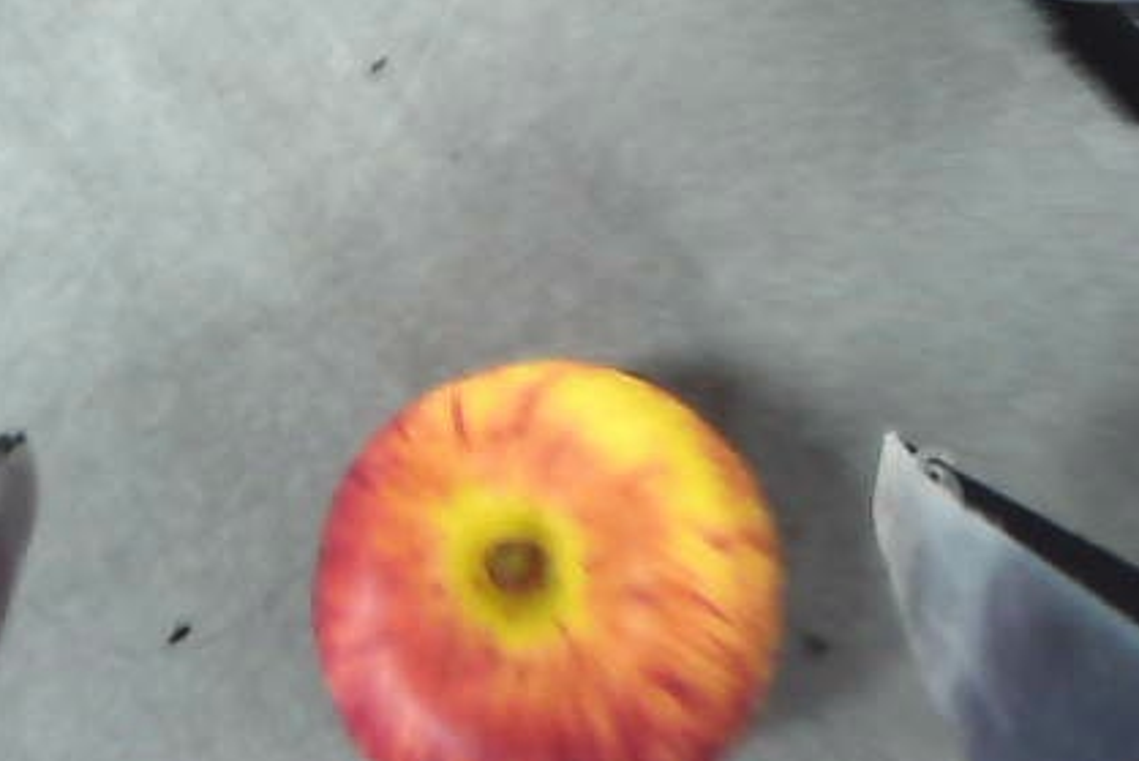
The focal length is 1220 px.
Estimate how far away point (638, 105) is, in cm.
25.5
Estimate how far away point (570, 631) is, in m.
0.170
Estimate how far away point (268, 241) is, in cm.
26.2
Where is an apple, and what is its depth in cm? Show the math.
Pixel: (551, 587)
Endpoints: (321, 557), (780, 621)
Size in the image = √((780 - 321)² + (621 - 557)²) = 463 px
Physical size ≈ 6.8 cm
Depth = focal length · physical size / size in the image = 1220 · 6.8 / 463 = 17.9 cm
